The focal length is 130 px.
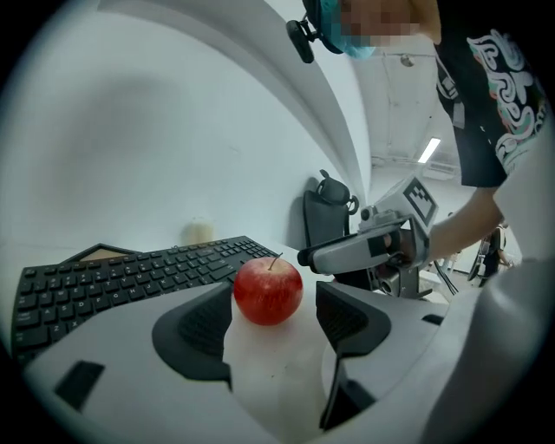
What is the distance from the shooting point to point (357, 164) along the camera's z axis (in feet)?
3.79

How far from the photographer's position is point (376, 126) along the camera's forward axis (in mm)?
2125

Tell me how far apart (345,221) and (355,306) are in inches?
41.11

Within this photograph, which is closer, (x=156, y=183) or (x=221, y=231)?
(x=156, y=183)

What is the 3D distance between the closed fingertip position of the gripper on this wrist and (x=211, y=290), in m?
0.06

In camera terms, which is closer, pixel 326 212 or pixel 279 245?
pixel 279 245

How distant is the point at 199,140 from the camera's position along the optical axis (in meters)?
0.27

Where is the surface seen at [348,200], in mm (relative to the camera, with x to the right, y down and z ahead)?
(509, -139, 869)

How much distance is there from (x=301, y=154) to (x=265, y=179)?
0.29 metres

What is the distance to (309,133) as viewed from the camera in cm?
63.8

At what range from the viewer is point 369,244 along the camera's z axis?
3.81 inches

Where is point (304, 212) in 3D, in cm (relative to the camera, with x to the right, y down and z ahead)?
(12.9, -3.4, 60.6)

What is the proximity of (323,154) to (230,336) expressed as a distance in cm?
98.8

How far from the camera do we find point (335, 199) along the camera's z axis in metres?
0.78

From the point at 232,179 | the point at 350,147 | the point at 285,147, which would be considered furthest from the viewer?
the point at 350,147

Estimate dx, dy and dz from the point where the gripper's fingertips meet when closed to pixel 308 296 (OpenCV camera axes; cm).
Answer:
(4.6, 7.9, 9.6)

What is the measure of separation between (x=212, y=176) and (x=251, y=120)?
0.755 feet

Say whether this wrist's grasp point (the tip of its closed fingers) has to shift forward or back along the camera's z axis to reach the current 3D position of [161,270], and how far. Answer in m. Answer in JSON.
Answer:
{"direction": "forward", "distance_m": 0.023}

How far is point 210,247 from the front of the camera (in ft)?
0.80

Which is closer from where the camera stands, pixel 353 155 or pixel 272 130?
pixel 272 130

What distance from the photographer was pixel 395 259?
0.408 ft

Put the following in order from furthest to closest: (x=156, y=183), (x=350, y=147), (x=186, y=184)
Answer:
(x=350, y=147), (x=186, y=184), (x=156, y=183)

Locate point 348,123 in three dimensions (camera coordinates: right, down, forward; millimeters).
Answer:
(455, -621, 669)

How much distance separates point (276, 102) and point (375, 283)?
635 mm

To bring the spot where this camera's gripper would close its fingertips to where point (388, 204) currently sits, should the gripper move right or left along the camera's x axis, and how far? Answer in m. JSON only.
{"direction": "right", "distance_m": 0.135}

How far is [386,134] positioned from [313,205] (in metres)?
3.48

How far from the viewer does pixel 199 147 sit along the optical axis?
0.885ft
